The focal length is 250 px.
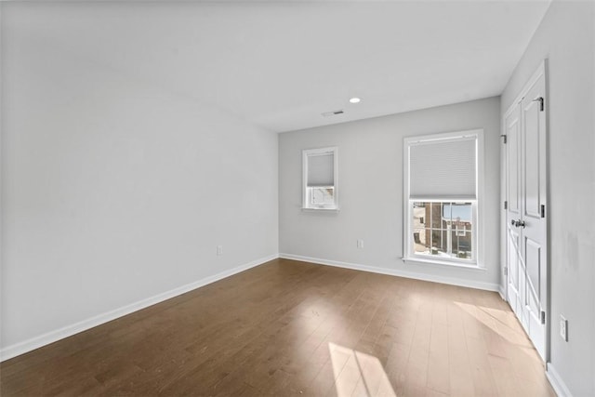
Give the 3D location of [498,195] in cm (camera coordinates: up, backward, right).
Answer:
(4, -332, 266)

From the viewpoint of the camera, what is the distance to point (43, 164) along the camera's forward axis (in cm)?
220

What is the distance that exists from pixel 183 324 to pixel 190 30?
107 inches

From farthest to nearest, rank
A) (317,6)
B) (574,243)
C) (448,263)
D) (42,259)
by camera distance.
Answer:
1. (448,263)
2. (42,259)
3. (317,6)
4. (574,243)

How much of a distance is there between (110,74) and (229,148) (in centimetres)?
177

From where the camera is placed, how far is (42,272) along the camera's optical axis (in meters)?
2.19

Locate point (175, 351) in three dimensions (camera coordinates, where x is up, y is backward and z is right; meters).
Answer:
(-1.28, -2.09, -1.02)

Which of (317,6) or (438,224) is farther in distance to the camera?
(438,224)

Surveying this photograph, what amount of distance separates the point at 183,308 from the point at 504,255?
3.93 m

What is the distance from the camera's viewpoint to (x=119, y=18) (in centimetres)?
191

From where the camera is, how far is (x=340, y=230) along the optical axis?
4562 millimetres

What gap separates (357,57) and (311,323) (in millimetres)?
2667

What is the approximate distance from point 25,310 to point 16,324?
4.2 inches

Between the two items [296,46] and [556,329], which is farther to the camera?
[296,46]

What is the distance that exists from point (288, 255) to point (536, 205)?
155 inches

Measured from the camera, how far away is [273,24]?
1.98m

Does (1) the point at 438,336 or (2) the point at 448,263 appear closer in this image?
(1) the point at 438,336

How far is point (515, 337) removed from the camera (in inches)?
89.4

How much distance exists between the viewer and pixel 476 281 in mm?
3471

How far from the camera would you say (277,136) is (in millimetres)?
5242

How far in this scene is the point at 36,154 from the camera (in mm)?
2162

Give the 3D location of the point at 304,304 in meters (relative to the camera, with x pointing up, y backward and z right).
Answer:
(-1.26, -3.00, 0.08)

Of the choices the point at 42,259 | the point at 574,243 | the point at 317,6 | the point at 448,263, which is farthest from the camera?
the point at 448,263
